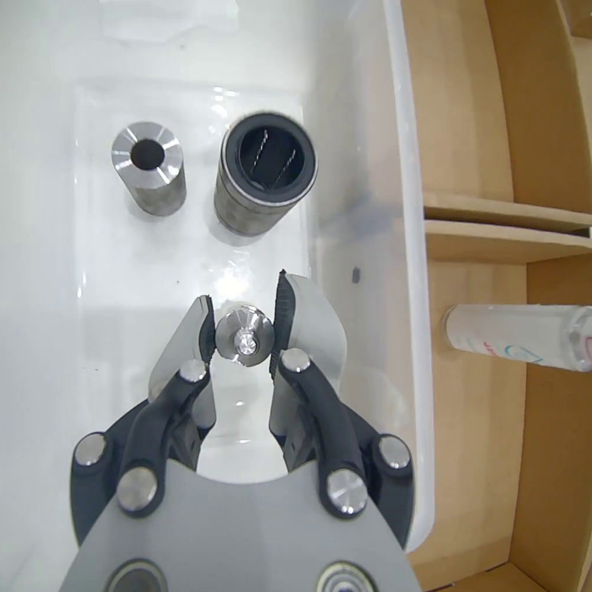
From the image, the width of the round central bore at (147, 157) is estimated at 0.019 meters.
